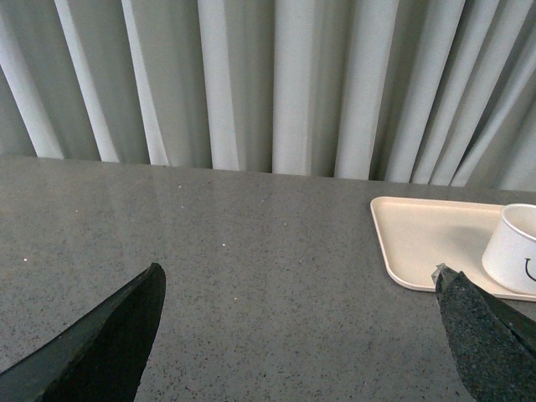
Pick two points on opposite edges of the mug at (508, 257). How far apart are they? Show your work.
True span ≈ 10.7 cm
Edges: (508, 205), (508, 288)
Span in pixels = 288 - 205 = 83 px
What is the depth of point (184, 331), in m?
0.359
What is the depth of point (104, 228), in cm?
52.2
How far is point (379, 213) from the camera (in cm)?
57.2
